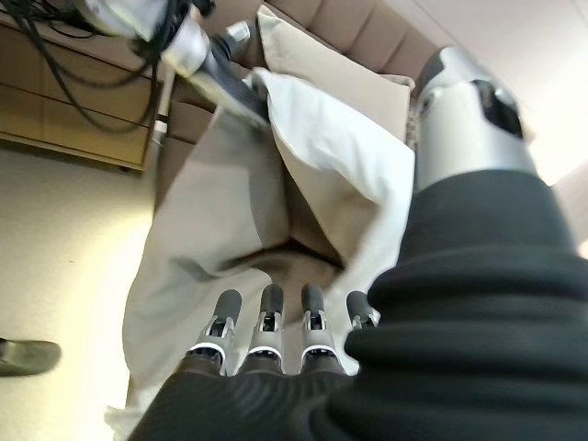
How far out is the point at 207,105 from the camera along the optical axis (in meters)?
1.025

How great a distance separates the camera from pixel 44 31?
2.111 feet

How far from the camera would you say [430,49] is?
1296mm

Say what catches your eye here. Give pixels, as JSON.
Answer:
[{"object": "beige bed skirt", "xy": [211, 220]}]

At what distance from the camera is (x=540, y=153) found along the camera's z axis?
2.129 meters

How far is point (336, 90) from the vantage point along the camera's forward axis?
3.151 feet

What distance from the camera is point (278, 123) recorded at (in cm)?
29.0

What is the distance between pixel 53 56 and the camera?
678 millimetres
